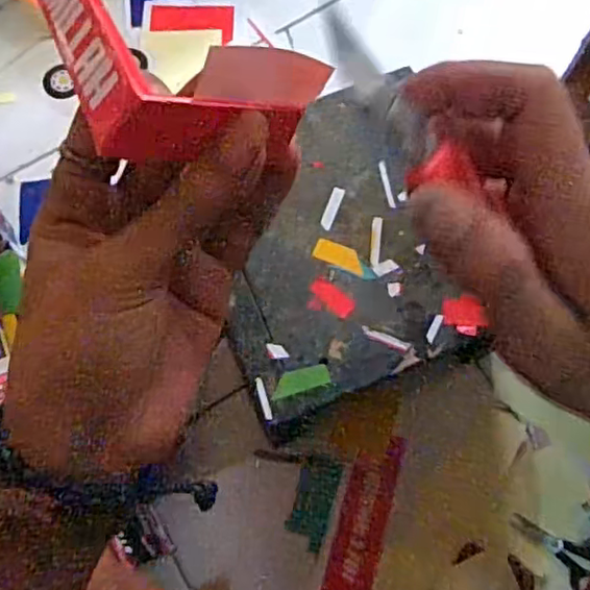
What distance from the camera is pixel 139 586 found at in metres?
0.69

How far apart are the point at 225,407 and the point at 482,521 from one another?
0.30 metres

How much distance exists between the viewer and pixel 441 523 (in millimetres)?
723

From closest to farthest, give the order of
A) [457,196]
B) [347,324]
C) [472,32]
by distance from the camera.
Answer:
[457,196] < [347,324] < [472,32]

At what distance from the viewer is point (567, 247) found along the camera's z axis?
0.20 m

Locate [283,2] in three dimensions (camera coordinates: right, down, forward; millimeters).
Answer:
(-17, -420, 917)

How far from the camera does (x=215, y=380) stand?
0.76 meters

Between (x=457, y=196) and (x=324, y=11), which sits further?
(x=324, y=11)

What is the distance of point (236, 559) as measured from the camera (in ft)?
2.36

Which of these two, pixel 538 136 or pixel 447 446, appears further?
pixel 447 446

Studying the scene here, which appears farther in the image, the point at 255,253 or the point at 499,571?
the point at 499,571

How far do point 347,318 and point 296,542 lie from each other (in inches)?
11.46

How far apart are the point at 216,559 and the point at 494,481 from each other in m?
0.31

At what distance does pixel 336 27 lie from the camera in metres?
0.91

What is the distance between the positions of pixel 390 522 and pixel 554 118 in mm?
619

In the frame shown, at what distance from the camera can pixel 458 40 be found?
35.02 inches

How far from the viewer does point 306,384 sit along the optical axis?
564mm

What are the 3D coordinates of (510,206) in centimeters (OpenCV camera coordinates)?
(6.4, -2.7, 19.5)

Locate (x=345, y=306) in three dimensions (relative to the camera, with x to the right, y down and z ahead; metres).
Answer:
(0.045, 0.010, 0.580)

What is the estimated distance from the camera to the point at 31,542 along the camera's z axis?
0.67 meters

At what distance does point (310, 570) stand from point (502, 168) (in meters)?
0.62

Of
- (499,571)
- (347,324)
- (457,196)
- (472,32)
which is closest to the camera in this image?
(457,196)

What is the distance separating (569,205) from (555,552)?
0.64m
